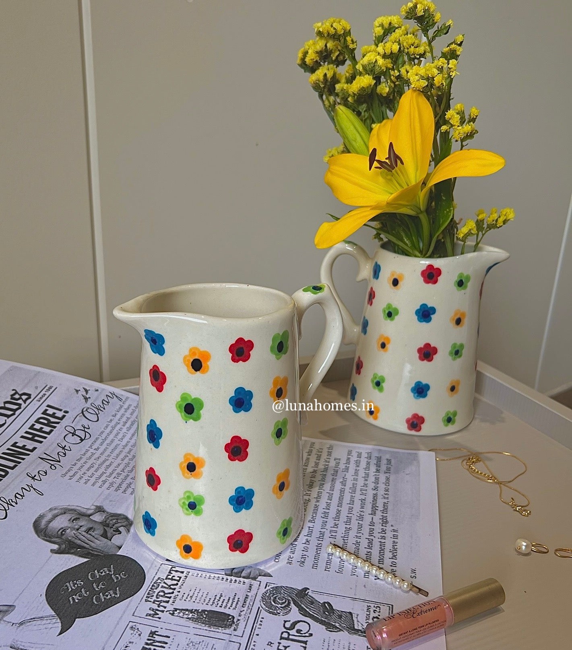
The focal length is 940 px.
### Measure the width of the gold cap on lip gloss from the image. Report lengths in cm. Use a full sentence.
A grasp on the gold cap on lip gloss requires a jaw opening of about 1.6 centimetres.

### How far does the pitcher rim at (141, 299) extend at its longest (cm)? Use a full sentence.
The estimate for the length of the pitcher rim at (141, 299) is 9.8 centimetres.

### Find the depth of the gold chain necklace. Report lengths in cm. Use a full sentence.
The gold chain necklace has a depth from the camera of 62.4 centimetres.

